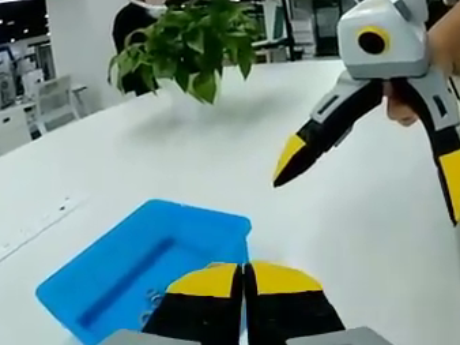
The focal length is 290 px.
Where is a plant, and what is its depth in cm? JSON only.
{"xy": [188, 44], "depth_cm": 58.7}
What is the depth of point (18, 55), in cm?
423.0
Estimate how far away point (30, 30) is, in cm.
427.5
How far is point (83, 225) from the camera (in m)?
0.335
